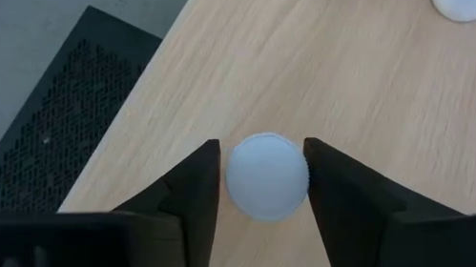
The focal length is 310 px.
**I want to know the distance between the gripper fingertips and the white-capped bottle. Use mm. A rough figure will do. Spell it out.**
eighteen millimetres

